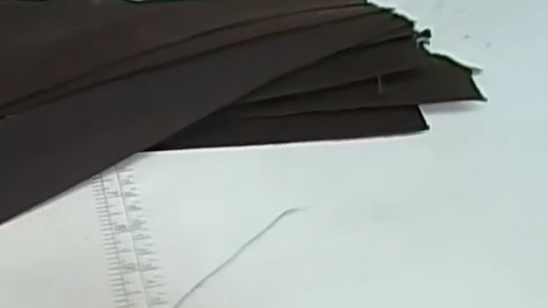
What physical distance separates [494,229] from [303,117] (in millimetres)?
116

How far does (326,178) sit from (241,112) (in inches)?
2.39

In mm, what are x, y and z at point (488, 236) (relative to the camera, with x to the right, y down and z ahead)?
(103, 40, 347)

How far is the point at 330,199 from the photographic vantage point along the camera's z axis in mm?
362

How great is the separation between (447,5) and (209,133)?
0.242 m

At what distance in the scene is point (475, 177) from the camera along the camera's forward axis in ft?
1.232

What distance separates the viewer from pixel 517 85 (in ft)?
1.462

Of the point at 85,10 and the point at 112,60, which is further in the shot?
the point at 85,10

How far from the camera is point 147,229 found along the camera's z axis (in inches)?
13.23

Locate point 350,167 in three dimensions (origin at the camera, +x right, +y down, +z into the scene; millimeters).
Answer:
(41, 7, 381)

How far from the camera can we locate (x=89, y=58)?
1.251ft

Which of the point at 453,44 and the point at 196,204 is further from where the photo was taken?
the point at 453,44

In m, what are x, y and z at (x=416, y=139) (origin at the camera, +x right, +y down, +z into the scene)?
(0.080, -0.009, 0.402)

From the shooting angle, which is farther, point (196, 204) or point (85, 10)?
point (85, 10)

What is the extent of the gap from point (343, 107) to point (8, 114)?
18.5 cm

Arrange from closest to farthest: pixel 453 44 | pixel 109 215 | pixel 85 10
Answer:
pixel 109 215, pixel 85 10, pixel 453 44

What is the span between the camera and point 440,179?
0.377m

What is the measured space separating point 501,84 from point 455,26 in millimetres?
77

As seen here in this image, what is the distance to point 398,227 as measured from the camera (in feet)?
1.157

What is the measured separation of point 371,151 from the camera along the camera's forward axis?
0.392m

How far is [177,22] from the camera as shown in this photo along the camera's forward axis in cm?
40.9

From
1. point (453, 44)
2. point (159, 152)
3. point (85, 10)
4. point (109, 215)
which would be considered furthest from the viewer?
point (453, 44)

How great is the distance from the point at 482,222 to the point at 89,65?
22.3 cm
